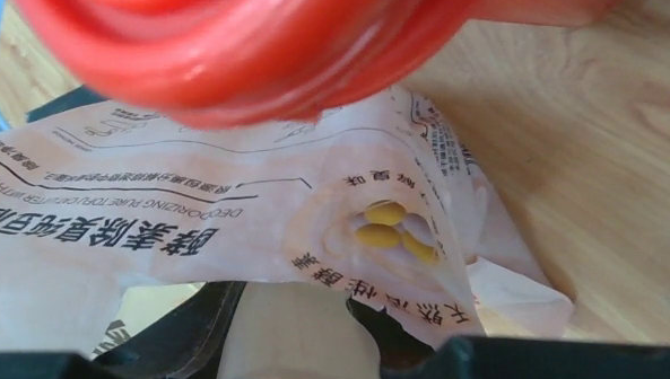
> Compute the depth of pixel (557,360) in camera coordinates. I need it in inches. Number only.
1.4
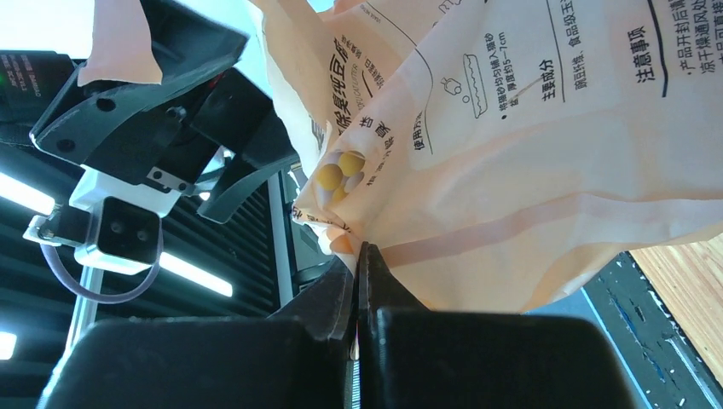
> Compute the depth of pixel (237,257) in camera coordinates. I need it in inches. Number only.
129.7
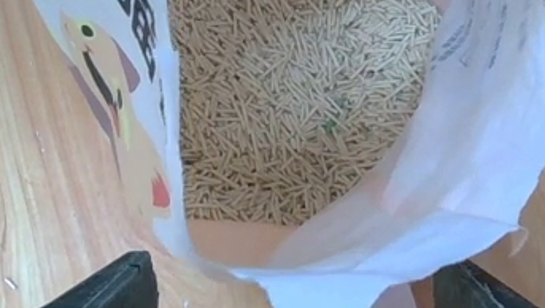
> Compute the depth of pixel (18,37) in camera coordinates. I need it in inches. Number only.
14.3
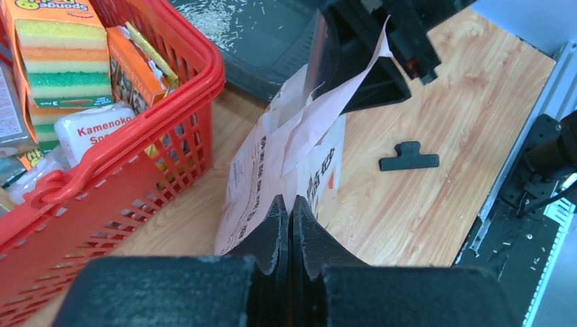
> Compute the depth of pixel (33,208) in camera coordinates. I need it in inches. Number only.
7.0
